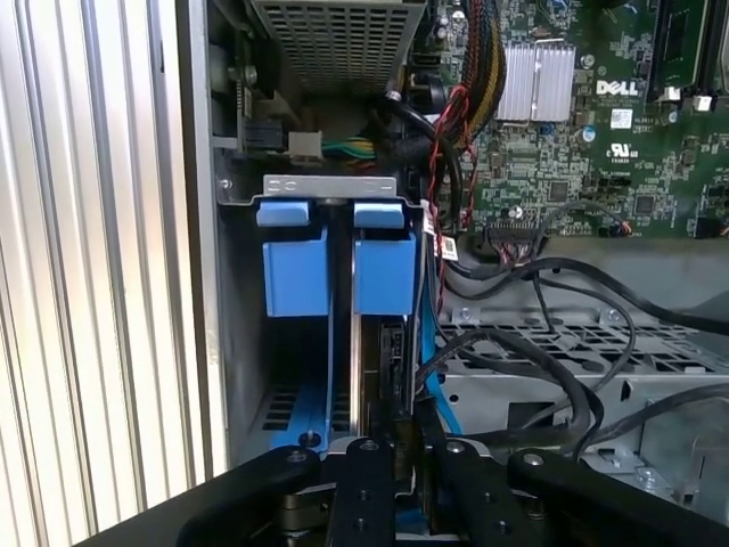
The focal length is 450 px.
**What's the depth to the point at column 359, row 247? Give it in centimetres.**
15.4 cm

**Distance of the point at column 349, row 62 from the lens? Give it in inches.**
7.7 in

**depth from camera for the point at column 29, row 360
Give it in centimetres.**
31.7 cm

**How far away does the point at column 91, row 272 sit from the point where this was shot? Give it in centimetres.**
30.7 cm

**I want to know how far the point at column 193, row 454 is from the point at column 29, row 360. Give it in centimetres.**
13.3 cm

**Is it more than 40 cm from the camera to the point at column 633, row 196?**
no

